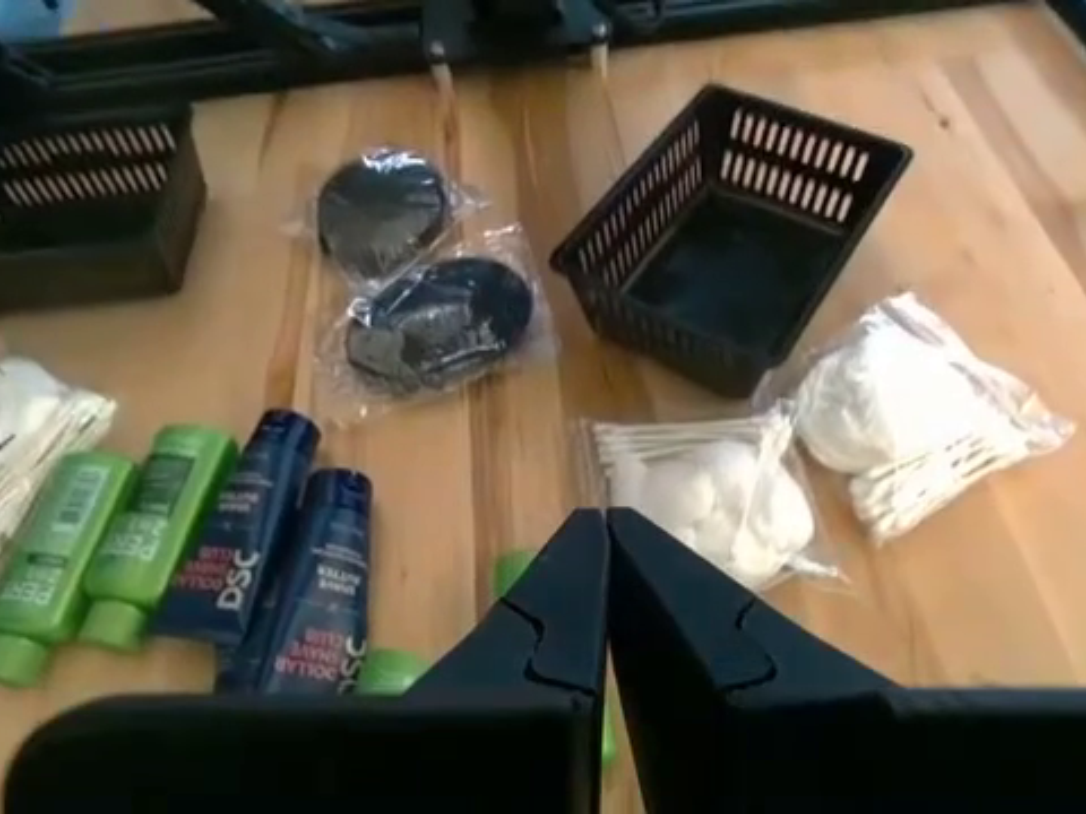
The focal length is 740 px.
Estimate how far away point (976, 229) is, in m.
0.389
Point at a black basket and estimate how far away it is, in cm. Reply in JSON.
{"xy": [39, 218], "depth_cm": 44.5}
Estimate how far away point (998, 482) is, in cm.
31.1
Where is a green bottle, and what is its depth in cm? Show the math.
Location: (35, 609)
Edges: (2, 680), (104, 453)
Size in the image = sqrt((104 - 2)^2 + (680 - 453)^2) = 249 px
Real size ≈ 9.6 cm
Depth = focal length * real size / size in the image = 740 * 9.6 / 249 = 28.5 cm
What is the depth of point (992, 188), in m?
0.405
